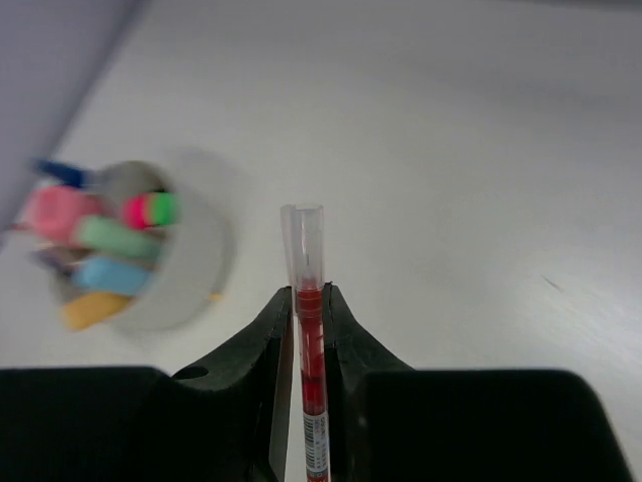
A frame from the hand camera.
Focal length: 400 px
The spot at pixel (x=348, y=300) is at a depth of 33.6 centimeters.
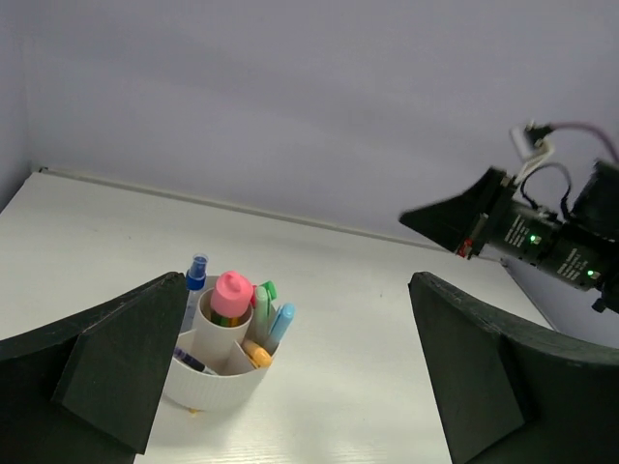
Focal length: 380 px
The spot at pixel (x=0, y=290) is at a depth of 46.0 centimeters.
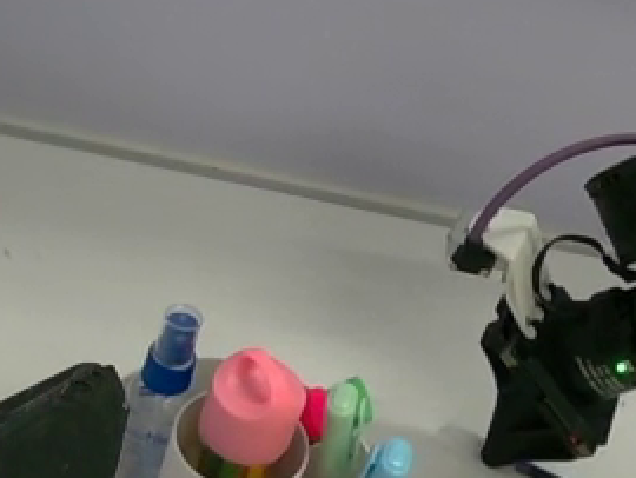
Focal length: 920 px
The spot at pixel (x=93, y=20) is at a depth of 74.1 centimeters.
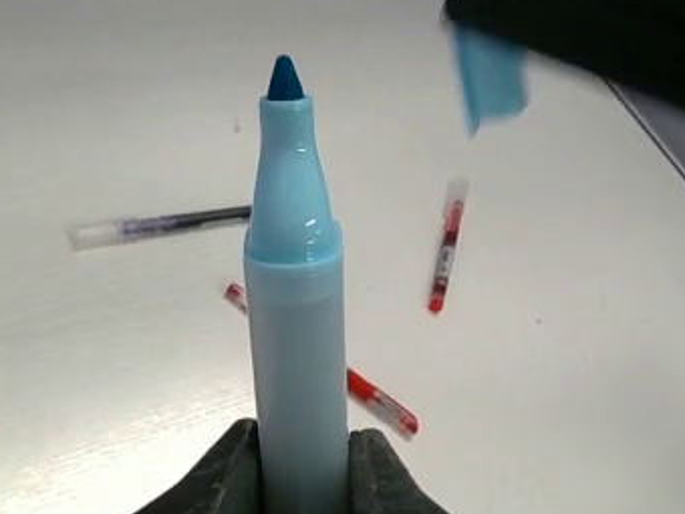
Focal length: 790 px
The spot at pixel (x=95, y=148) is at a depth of 52.7 centimeters.
